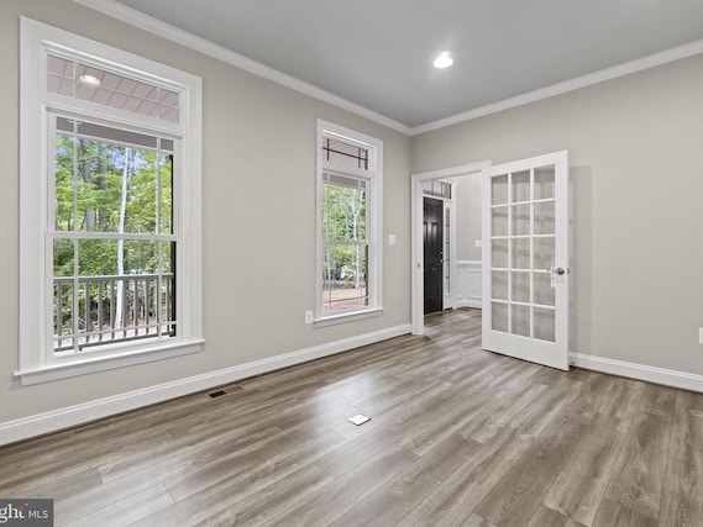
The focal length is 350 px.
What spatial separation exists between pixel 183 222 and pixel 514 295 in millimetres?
3367

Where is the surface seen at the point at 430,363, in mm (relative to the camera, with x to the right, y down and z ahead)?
(812, 1023, 3599)

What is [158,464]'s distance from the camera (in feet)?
6.38

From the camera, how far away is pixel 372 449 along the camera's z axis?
204 cm

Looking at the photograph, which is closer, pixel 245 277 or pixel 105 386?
pixel 105 386

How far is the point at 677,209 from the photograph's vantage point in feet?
9.54

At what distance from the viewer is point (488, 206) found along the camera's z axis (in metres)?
3.98

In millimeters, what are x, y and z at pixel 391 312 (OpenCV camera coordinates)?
(528, 653, 4672)

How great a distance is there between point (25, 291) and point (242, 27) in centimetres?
235

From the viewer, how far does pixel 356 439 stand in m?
2.15

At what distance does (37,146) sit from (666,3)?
4.24 m

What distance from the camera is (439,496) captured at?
5.40 ft

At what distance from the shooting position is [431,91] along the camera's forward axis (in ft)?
12.4

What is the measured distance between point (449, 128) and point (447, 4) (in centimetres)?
215

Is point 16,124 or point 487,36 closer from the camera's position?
point 16,124

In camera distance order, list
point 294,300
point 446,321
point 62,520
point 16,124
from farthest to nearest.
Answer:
point 446,321
point 294,300
point 16,124
point 62,520

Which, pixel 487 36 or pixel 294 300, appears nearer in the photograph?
pixel 487 36

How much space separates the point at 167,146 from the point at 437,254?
496 centimetres

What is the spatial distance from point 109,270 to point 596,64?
4459mm

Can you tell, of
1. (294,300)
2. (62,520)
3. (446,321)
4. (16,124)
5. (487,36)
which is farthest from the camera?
(446,321)

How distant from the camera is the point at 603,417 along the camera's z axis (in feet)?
7.83

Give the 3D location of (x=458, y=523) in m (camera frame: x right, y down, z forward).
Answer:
(0.45, 1.10, 1.48)

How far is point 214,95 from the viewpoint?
3.02 m
